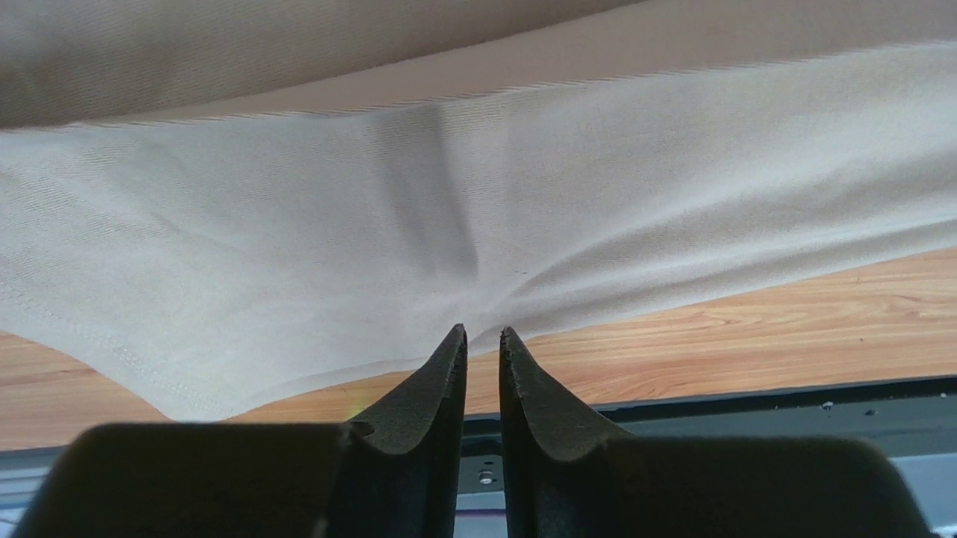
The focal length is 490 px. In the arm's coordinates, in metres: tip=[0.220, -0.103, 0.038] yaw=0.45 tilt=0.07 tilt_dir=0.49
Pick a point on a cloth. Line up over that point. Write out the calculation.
Cloth: pixel (250, 255)
Spot straight below the gripper: (478, 259)
Error right in the image ~ -0.078 m
Error up in the image ~ 0.004 m
Image right, in the arm's axes = (cos(yaw), sin(yaw)) = (cos(0.45), sin(0.45)) = (0.900, 0.435)
Image up, in the arm's axes = (-sin(yaw), cos(yaw)) = (-0.435, 0.900)
Move = error right * image right + error up * image up = -0.078 * (0.900, 0.435) + 0.004 * (-0.435, 0.900) = (-0.072, -0.030) m
Goal = tip + move = (0.220, -0.103) + (-0.072, -0.030) = (0.148, -0.133) m
Distance to move = sqrt((-0.072)**2 + (-0.030)**2) = 0.078 m
Lined up before moving (within 0.02 m)? 0.078 >= 0.02, so no
